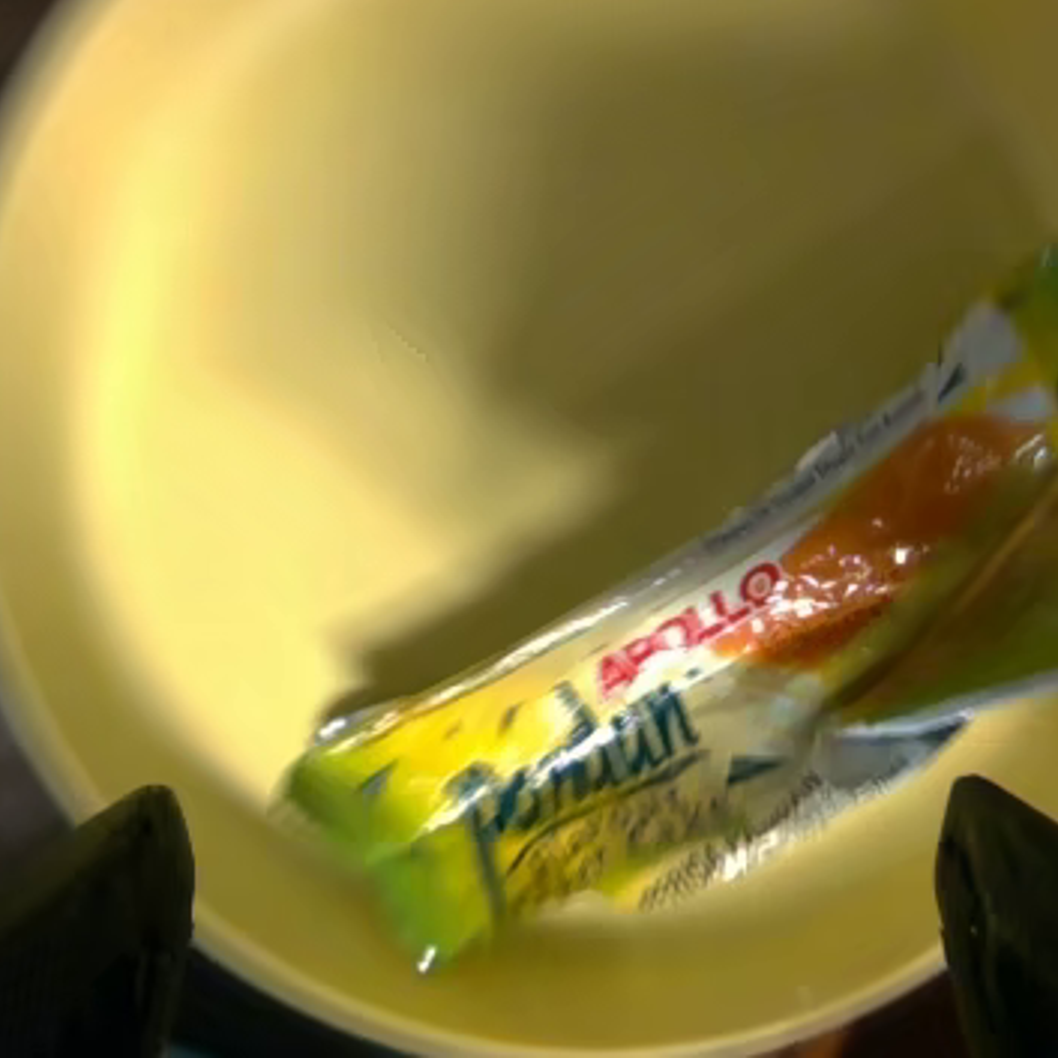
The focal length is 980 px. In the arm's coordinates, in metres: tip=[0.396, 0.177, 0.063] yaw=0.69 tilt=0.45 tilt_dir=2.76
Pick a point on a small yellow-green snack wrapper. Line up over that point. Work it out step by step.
Small yellow-green snack wrapper: pixel (765, 699)
Going straight down, the gripper lands at: (626, 734)
Gap right in the image ≈ 0.021 m
Gap up in the image ≈ 0.006 m
Image right, in the arm's axes = (cos(yaw), sin(yaw)) = (cos(0.69), sin(0.69)) = (0.771, 0.637)
Image up, in the arm's axes = (-sin(yaw), cos(yaw)) = (-0.637, 0.771)
Move = gap right × image right + gap up × image up = 0.021 × (0.771, 0.637) + 0.006 × (-0.637, 0.771) = (0.012, 0.018) m
Target = tip + move = (0.396, 0.177) + (0.012, 0.018) = (0.408, 0.195) m
Distance to move = √(0.012² + 0.018²) = 0.022 m
Lined up to begin with (within 0.02 m)? 0.022 ≥ 0.02, so no
